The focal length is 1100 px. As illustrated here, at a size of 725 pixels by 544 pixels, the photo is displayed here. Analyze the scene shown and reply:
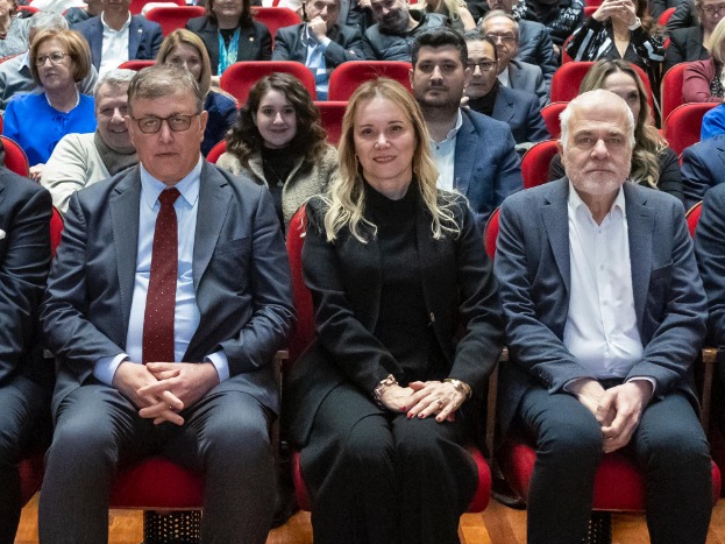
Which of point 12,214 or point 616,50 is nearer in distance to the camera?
point 12,214

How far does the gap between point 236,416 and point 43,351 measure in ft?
1.49

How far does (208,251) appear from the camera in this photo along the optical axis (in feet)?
6.81

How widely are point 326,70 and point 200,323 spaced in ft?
7.33

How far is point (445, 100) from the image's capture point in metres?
2.76

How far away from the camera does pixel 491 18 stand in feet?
11.7

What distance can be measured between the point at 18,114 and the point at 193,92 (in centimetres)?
131

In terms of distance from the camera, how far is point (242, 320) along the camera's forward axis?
2.11 m

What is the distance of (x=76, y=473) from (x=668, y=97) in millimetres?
2582

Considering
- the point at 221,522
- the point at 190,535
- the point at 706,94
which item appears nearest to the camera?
the point at 221,522

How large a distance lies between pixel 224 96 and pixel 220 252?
1.20 meters

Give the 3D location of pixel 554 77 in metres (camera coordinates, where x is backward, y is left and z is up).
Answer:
(-3.82, -0.65, 0.67)

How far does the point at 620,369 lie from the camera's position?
2.13 metres

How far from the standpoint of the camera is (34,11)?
506 centimetres

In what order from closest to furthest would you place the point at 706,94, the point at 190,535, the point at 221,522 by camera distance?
1. the point at 221,522
2. the point at 190,535
3. the point at 706,94

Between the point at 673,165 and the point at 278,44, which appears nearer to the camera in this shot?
the point at 673,165

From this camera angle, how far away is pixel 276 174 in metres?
2.62

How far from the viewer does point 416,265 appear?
2.11 metres

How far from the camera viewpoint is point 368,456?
193 centimetres

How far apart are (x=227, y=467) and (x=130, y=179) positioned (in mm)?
602

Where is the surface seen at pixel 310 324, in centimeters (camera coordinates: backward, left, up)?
(-224, 11, -10)

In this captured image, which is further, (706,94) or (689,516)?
(706,94)

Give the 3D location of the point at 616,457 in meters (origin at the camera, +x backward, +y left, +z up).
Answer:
(-2.04, -0.44, -0.32)
